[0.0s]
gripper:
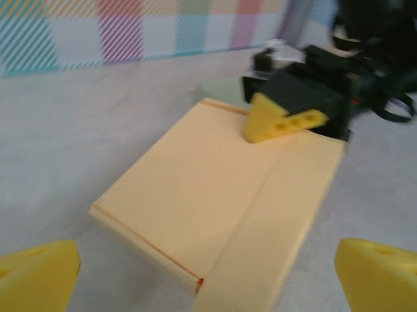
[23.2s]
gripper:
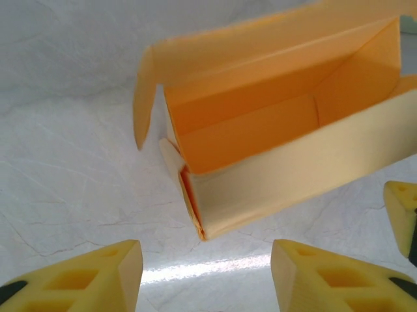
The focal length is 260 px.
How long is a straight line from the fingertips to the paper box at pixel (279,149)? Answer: 5.7 centimetres
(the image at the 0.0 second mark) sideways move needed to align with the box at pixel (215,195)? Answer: 0.7 centimetres to the right
